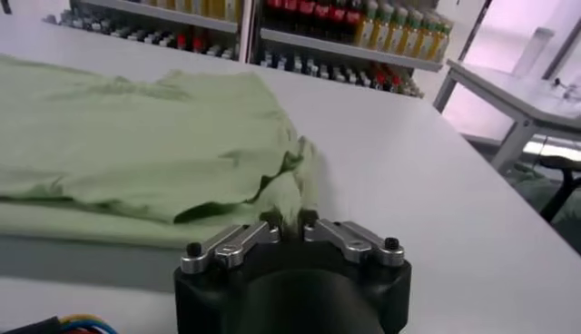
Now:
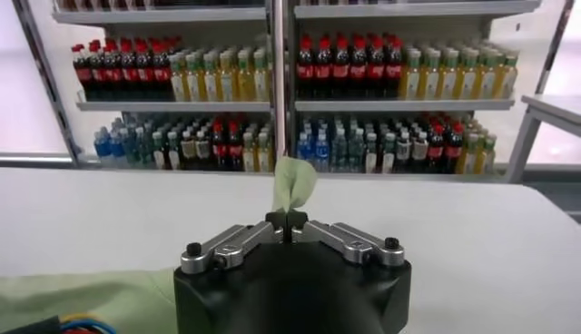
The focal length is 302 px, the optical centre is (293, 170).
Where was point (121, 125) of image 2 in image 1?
[73, 17]
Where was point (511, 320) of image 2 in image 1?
[389, 143]
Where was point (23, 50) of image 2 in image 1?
out of view
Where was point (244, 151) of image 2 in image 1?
hidden
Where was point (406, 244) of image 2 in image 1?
[338, 109]
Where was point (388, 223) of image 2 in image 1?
[329, 99]
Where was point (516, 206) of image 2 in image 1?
[413, 107]
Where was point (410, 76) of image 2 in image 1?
[366, 26]
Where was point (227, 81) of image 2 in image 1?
out of view
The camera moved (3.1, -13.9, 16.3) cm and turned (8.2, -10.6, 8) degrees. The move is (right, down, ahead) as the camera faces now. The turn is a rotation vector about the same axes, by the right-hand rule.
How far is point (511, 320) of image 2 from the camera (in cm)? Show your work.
Match in image 1: (389, 143)
Lens distortion: small
With the camera's turn undone = (389, 143) rotated by (-8.2, 10.6, -8) degrees = (452, 168)
Shift in y = 168 − 320 = -152 px
Pixels from centre = 168 − 170 = -2 px
Depth = (focal length × move down − pixels from centre × move ahead) ÷ shift = (302 × (-13.9) − (-2) × 16.3) ÷ (-152) = (-4197.8 − (-32.6)) ÷ (-152) = -4165.2 ÷ (-152) = 27.4 cm
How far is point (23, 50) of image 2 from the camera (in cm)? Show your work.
Match in image 1: out of view, so can't triangulate
Depth ≈ 190.2 cm
